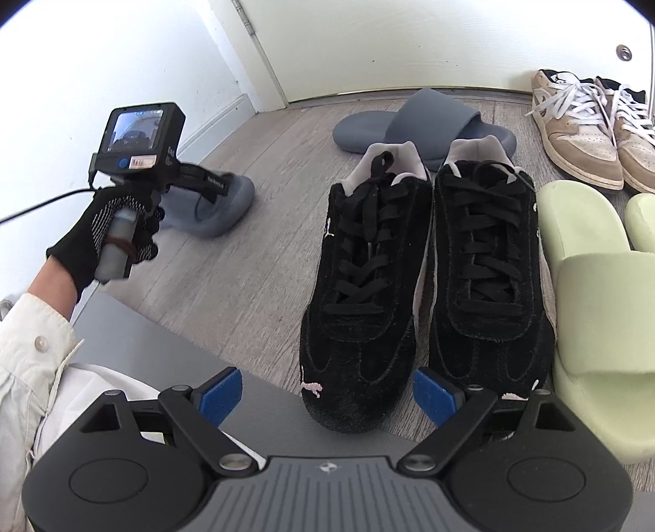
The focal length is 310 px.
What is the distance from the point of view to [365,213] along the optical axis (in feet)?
0.695

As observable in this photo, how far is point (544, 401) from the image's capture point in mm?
70

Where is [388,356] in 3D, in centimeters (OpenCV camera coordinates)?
(3.9, 5.7, 18.7)

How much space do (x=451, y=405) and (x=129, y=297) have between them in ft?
1.565

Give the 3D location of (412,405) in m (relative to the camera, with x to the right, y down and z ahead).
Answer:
(0.061, 0.098, 0.201)

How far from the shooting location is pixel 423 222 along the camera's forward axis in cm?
21.2

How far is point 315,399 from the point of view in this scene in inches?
7.63

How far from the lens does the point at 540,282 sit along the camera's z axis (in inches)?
6.74

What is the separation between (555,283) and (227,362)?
289mm

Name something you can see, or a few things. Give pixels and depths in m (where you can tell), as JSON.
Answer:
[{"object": "pale green slide", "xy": [599, 295]}, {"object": "white door", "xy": [370, 41], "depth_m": 0.487}, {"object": "black sneakers", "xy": [420, 279], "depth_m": 0.212}]

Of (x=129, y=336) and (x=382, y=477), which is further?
(x=129, y=336)

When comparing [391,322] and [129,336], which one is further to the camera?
[129,336]

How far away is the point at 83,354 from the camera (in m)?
0.348

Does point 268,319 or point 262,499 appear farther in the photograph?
point 268,319

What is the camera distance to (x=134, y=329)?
0.345m

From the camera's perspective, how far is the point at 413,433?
0.615 feet

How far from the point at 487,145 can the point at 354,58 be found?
43.5 centimetres

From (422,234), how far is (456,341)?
0.259ft
